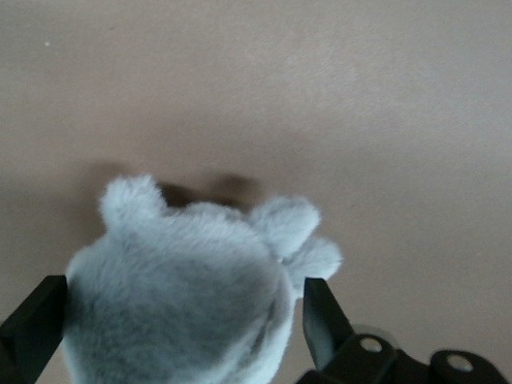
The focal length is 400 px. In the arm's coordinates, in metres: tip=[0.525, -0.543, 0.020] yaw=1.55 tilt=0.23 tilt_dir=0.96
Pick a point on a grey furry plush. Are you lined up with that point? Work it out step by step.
Grey furry plush: pixel (182, 298)
Where the gripper would land: (185, 300)
Gap right in the image ≈ -0.004 m
Gap up in the image ≈ 0.019 m
Image right, in the arm's axes = (cos(yaw), sin(yaw)) = (cos(1.55), sin(1.55)) = (0.021, 1.000)
Image up, in the arm's axes = (-sin(yaw), cos(yaw)) = (-1.000, 0.021)
Move = gap right × image right + gap up × image up = -0.004 × (0.021, 1.000) + 0.019 × (-1.000, 0.021) = (-0.019, -0.004) m
Target = tip + move = (0.525, -0.543) + (-0.019, -0.004) = (0.506, -0.547) m
Length of the move = √((-0.019)² + (-0.004)²) = 0.019 m
Lined up (within 0.02 m)? 0.019 < 0.02, so yes
